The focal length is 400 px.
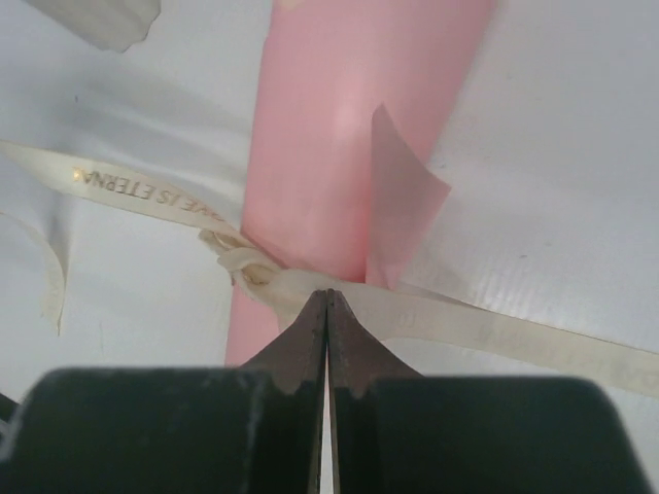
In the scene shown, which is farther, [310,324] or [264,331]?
[264,331]

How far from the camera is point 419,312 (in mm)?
261

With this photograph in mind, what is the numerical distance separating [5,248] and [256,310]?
0.911ft

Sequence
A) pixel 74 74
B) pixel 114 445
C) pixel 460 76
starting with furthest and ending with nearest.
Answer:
pixel 74 74 → pixel 460 76 → pixel 114 445

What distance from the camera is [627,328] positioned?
232 millimetres

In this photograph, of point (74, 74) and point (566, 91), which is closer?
point (566, 91)

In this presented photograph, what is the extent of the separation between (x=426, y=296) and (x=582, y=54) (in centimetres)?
17.7

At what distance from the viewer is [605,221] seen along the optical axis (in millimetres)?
237

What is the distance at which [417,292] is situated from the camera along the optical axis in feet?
0.864

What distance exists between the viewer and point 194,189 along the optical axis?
31.7 cm

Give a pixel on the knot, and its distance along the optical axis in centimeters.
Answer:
[248, 270], 22.4 centimeters

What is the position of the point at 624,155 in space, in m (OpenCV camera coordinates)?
(0.174, -0.057, 0.236)

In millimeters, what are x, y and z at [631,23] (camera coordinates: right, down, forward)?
(179, -137, 238)

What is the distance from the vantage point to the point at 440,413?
1.23 inches

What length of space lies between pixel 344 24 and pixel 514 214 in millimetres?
150

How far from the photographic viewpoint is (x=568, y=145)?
9.60 inches

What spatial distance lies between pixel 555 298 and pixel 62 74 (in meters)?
0.437

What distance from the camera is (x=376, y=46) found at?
0.685 feet
